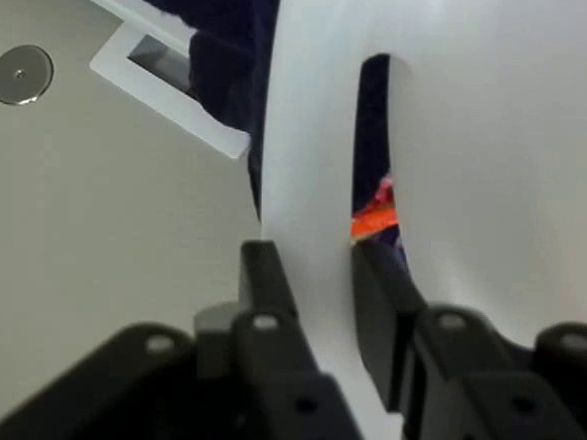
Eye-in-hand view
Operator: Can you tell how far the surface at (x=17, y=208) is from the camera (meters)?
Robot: 0.984m
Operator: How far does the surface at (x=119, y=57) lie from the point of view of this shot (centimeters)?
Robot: 105.4cm
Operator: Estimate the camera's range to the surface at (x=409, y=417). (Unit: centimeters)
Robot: 13.9cm
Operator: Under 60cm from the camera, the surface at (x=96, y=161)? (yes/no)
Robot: No
